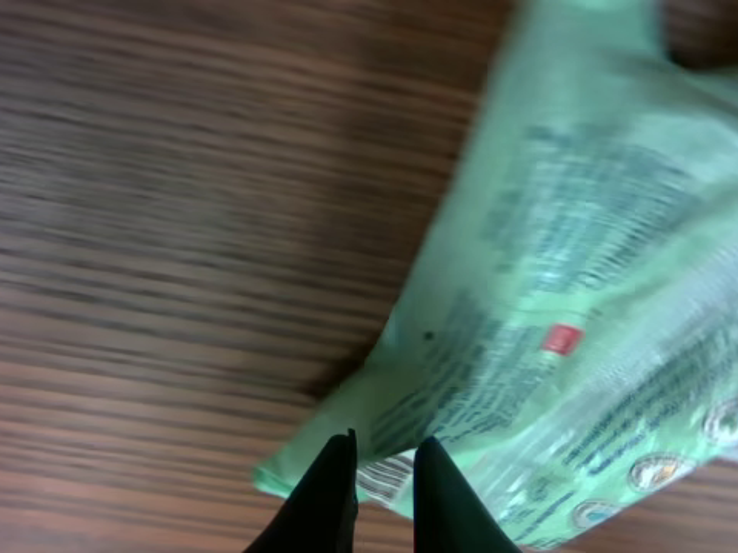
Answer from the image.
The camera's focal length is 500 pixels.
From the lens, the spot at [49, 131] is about 9 centimetres away.
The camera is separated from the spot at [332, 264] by 11 centimetres.
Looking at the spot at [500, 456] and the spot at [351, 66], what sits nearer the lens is the spot at [351, 66].
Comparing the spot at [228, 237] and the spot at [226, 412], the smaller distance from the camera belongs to the spot at [228, 237].
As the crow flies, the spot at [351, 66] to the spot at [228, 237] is 4 centimetres.
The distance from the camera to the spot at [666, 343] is 9 centimetres.
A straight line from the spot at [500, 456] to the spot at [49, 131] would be 11 centimetres long.
